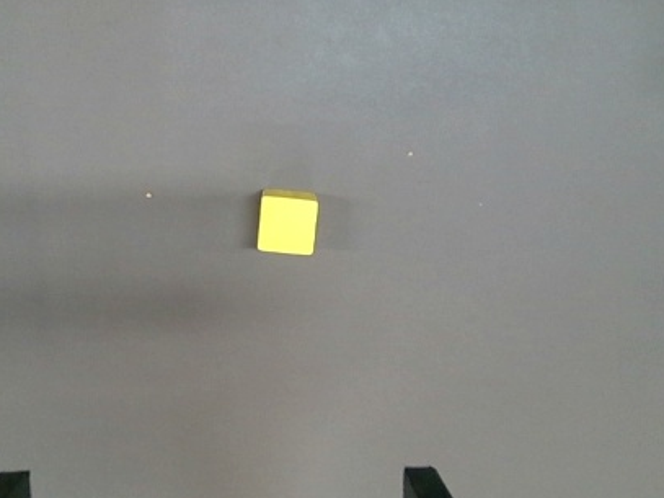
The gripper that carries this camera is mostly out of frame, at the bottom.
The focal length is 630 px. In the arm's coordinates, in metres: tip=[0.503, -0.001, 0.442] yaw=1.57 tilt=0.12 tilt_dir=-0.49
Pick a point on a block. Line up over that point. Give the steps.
Block: at (286, 211)
Where the gripper would land: (269, 217)
Offset right in the picture ≈ 0.014 m
Offset up in the picture ≈ 0.005 m
Picture right, in the arm's axes = (cos(yaw), sin(yaw)) = (cos(1.57), sin(1.57)) = (0.001, 1.000)
Picture up, in the arm's axes = (-sin(yaw), cos(yaw)) = (-1.000, 0.001)
Move = offset right × picture right + offset up × picture up = 0.014 × (0.001, 1.000) + 0.005 × (-1.000, 0.001) = (-0.005, 0.014) m
Target = tip + move = (0.503, -0.001) + (-0.005, 0.014) = (0.498, 0.013) m
Distance to move = √((-0.005)² + 0.014²) = 0.015 m
Lined up to begin with (within 0.02 m)? 0.015 < 0.02, so yes
